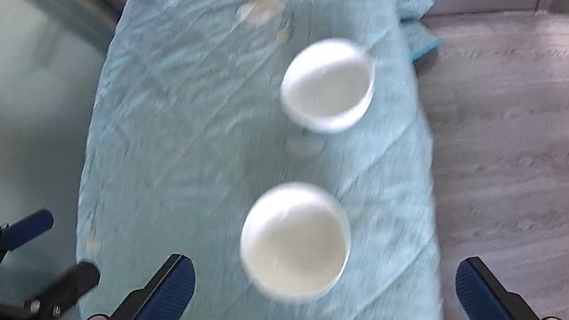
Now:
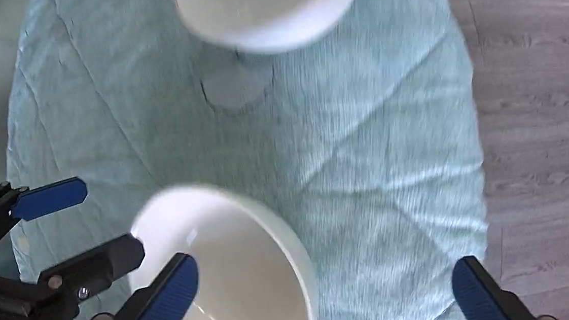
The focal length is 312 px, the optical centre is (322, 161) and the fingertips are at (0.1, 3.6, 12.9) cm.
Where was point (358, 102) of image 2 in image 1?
[368, 155]
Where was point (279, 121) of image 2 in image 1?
[329, 165]
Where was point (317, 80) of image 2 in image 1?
[349, 144]
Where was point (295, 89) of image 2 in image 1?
[337, 149]
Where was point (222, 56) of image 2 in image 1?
[297, 129]
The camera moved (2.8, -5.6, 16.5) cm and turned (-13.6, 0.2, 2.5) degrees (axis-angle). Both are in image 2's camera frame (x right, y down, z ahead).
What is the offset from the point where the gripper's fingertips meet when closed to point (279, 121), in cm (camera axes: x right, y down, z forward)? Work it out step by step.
Match in image 1: (329, 165)
Lens distortion: small
With the camera's turn undone = (329, 165) rotated by (13.6, -0.2, -2.5) degrees = (327, 89)
Parallax in x = 327 − 279 = 48 px
Pixels from centre = 327 − 322 = 5 px
Depth = (focal length × move right − pixels from centre × move ahead) / parallax = (312 × 2.8 − 5 × 16.5) / 48 = (873.6 − 82.5) / 48 = 791.1 / 48 = 16.5 cm
Right of the camera = (x − centre x) × depth / focal length = (279 − 322) × 16.5 / 312 = -2.3 cm
Down from the camera = (y − centre y) × depth / focal length = (121 − 161) × 16.5 / 312 = -2.1 cm
Offset = (right, down, depth) − fingertips = (-2.3, -2.1, 16.5) − (0.1, 3.6, 12.9) = (-2.4, -5.7, 3.6) cm
Between the fingers? no
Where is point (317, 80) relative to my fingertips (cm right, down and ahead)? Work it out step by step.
Match in image 1: (349, 144)
Lens distortion: small
With the camera's turn undone = (349, 144) rotated by (13.6, -0.2, -2.5) degrees = (347, 66)
Parallax in x = 347 − 317 = 30 px
Pixels from centre = 347 − 322 = 25 px
Depth = (focal length × move right − pixels from centre × move ahead) / parallax = (312 × 2.8 − 25 × 16.5) / 30 = (873.6 − 412.5) / 30 = 461.1 / 30 = 15.4 cm
Right of the camera = (x − centre x) × depth / focal length = (317 − 322) × 15.4 / 312 = -0.2 cm
Down from the camera = (y − centre y) × depth / focal length = (80 − 161) × 15.4 / 312 = -4.0 cm
Offset = (right, down, depth) − fingertips = (-0.2, -4.0, 15.4) − (0.1, 3.6, 12.9) = (-0.3, -7.6, 2.5) cm
Between the fingers? no
